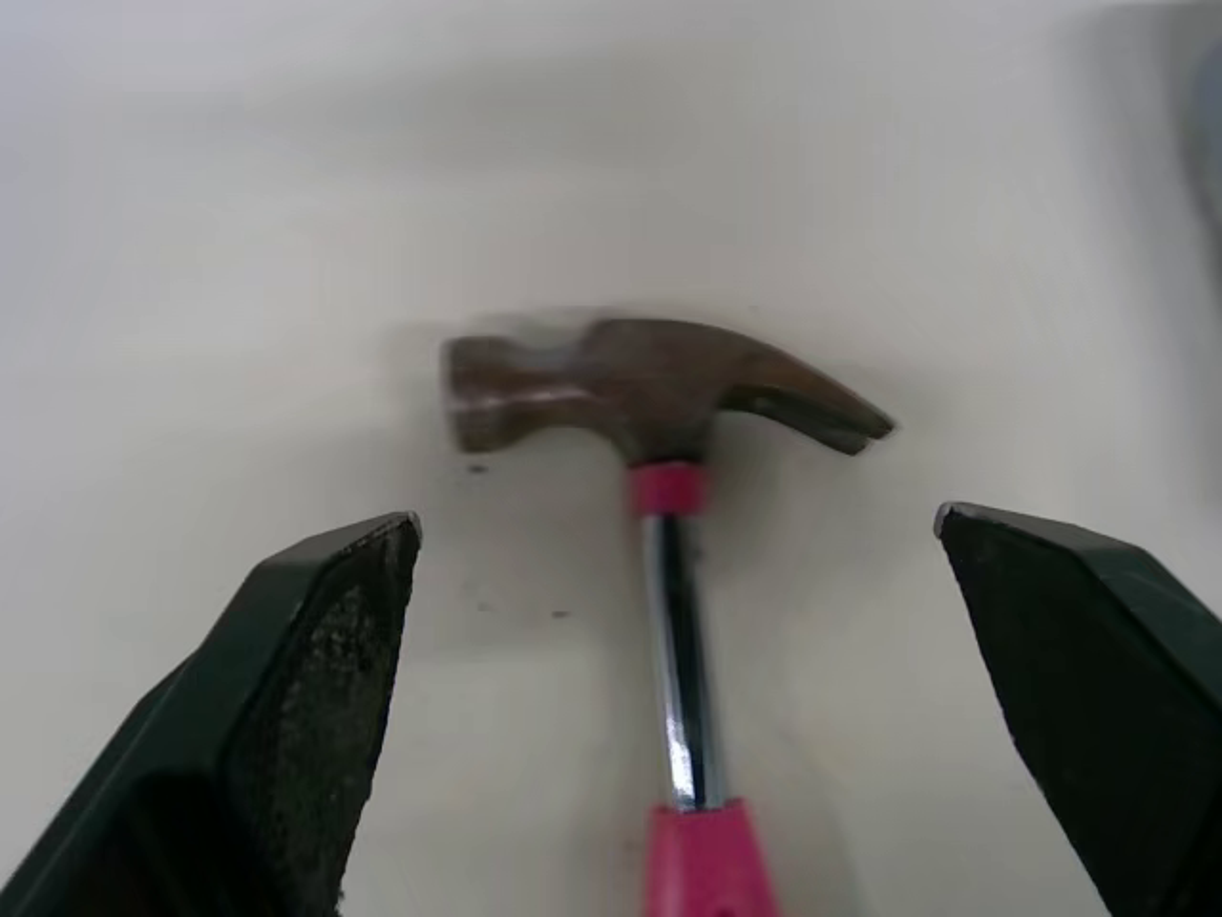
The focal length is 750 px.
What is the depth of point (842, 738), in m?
0.12
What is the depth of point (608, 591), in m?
0.12
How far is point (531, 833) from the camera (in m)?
0.11
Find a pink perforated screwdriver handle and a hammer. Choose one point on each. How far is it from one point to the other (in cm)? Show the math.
Pink perforated screwdriver handle: at (707, 868), depth ≈ 11.1 cm
Hammer: at (646, 383), depth ≈ 11.5 cm
Difference across the image ≈ 7.3 cm
Depth difference = 11.5 - 11.1 = 0.4 cm
Total distance = sqrt(difference across the image^2 + depth difference^2) = sqrt(7.3^2 + 0.4^2) = 7.3 cm
